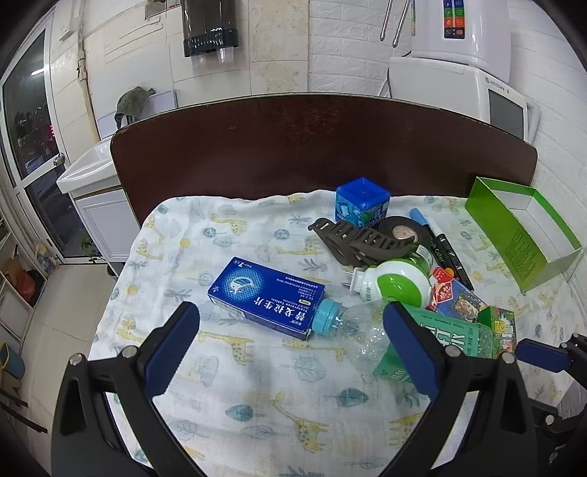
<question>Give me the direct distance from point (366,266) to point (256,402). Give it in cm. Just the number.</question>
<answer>16.9</answer>
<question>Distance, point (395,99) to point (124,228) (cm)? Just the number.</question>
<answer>79.5</answer>
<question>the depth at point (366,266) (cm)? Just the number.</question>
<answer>22.6</answer>
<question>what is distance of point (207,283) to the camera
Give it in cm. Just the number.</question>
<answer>23.8</answer>
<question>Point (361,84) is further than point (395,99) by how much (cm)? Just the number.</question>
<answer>40.0</answer>
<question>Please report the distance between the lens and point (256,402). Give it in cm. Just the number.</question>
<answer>14.6</answer>
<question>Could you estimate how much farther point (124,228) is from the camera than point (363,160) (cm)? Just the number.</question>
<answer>30.2</answer>
